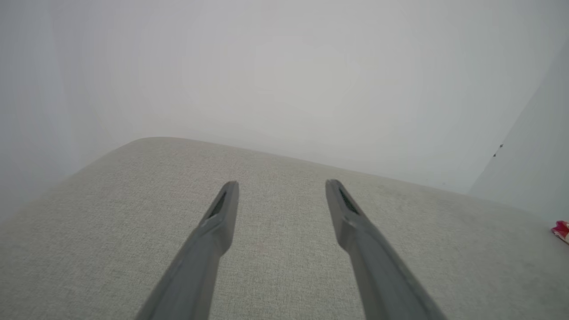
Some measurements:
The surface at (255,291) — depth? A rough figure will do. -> about 21 cm
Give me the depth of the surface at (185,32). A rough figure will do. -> about 45 cm
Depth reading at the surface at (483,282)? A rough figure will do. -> about 24 cm
